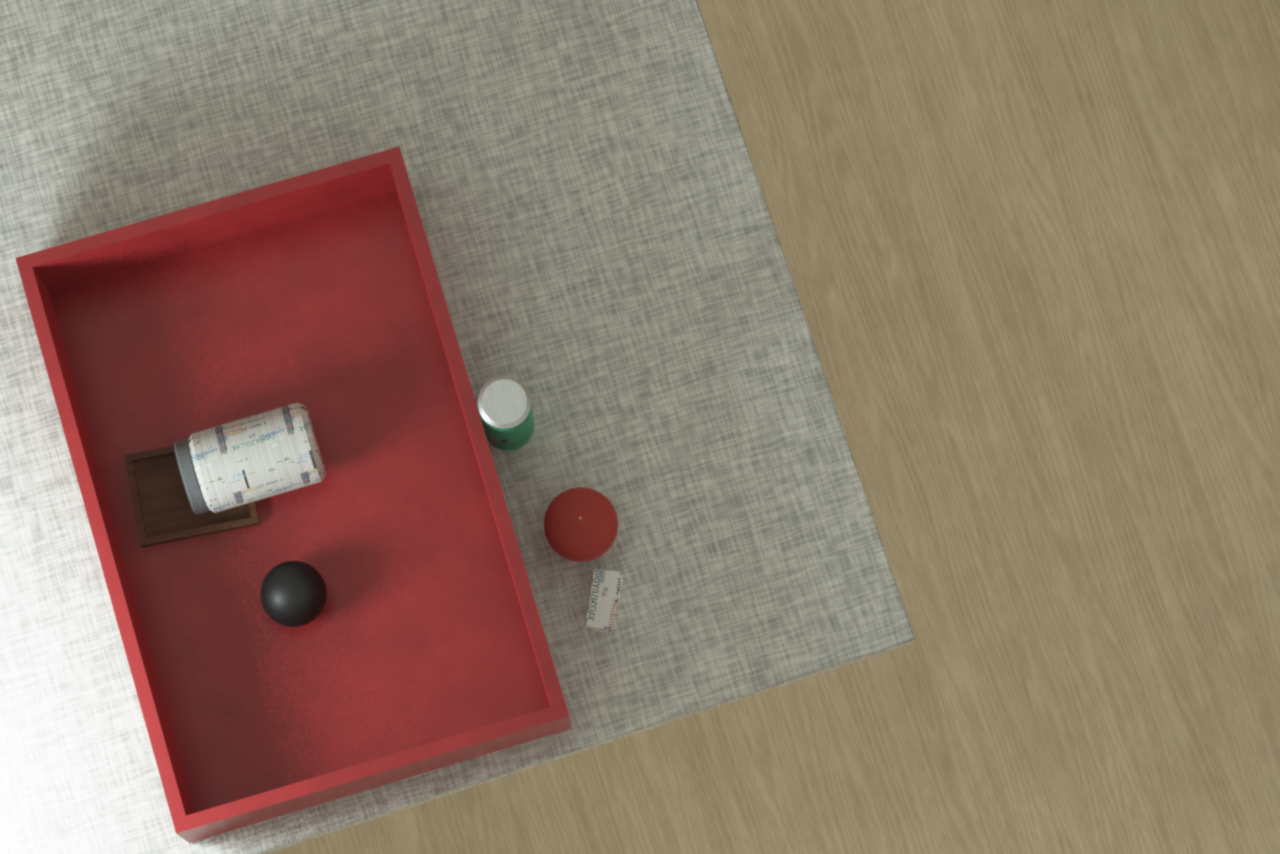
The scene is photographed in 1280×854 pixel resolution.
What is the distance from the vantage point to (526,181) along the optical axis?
4175mm

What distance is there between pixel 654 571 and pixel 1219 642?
95.5cm

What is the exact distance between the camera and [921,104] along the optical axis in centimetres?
489.2

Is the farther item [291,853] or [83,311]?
[291,853]

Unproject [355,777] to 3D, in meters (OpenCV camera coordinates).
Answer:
(-0.278, 0.342, 3.944)

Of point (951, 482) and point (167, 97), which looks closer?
point (167, 97)

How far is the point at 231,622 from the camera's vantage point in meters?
4.089

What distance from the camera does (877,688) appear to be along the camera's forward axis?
476.3 centimetres

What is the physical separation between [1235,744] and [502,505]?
3.832 feet

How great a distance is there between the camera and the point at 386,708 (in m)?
4.073

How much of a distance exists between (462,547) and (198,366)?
13.00 inches

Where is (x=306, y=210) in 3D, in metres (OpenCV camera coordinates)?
(-0.342, -0.222, 4.140)

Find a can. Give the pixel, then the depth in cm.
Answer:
(506,413), 399.5 cm

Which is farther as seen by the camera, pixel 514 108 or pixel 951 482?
pixel 951 482

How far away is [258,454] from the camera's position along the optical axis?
4033 millimetres

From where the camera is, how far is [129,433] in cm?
412.4

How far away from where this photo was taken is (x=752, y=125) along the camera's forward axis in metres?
4.887

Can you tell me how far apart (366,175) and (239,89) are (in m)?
0.207

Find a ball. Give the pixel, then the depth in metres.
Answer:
(293, 593), 4.028 metres
